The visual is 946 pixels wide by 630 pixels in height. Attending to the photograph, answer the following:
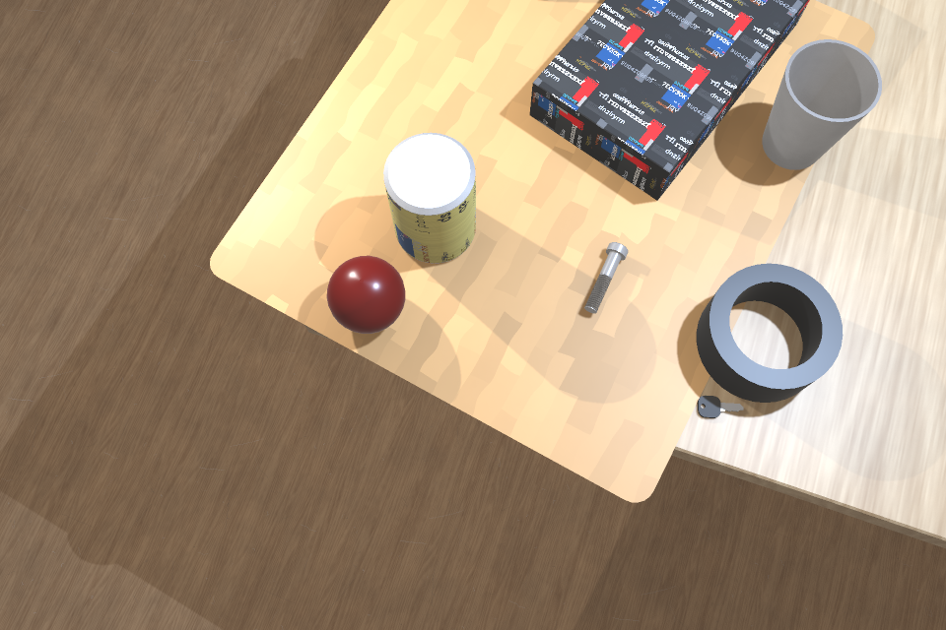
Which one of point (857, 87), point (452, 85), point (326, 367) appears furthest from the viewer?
point (326, 367)

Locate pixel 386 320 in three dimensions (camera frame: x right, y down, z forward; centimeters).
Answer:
(-7.2, 0.5, 75.0)

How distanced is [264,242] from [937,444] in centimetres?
61.0

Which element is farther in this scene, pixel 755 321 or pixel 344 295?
pixel 755 321

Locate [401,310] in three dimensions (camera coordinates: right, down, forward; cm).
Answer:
(-6.1, -0.4, 76.4)

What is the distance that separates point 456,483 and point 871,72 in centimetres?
90.4

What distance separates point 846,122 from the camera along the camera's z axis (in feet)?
2.419

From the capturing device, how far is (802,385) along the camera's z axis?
72.3 cm

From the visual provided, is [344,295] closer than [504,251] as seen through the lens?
Yes

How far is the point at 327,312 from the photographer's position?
0.797m

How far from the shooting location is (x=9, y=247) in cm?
157.2

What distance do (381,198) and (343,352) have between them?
2.321 ft

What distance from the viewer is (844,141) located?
2.784 feet

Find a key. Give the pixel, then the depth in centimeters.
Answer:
(715, 407), 76.4 centimeters

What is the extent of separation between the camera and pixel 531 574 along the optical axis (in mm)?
1389

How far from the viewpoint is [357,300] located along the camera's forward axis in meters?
0.734

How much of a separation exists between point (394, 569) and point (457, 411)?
10.50 inches

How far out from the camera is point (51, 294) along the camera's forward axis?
5.063 ft
